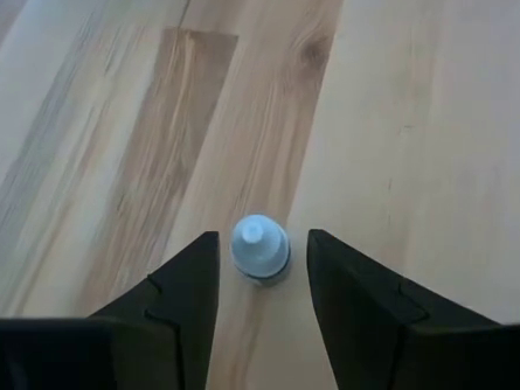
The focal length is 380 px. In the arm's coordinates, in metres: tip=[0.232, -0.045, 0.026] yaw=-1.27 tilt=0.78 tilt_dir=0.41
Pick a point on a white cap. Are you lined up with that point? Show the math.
White cap: pixel (261, 251)
Going straight down, the gripper lands at: (267, 257)
Offset right in the picture ≈ -0.002 m
Offset up in the picture ≈ 0.002 m
Picture right, in the arm's axes = (cos(yaw), sin(yaw)) = (cos(-1.27), sin(-1.27)) = (0.296, -0.955)
Picture up, in the arm's axes = (-sin(yaw), cos(yaw)) = (0.955, 0.296)
Move = offset right × picture right + offset up × picture up = -0.002 × (0.296, -0.955) + 0.002 × (0.955, 0.296) = (0.001, 0.003) m
Goal = tip + move = (0.232, -0.045) + (0.001, 0.003) = (0.233, -0.042) m
Distance to move = √(0.001² + 0.003²) = 0.003 m
Lined up (within 0.02 m)? 0.003 < 0.02, so yes
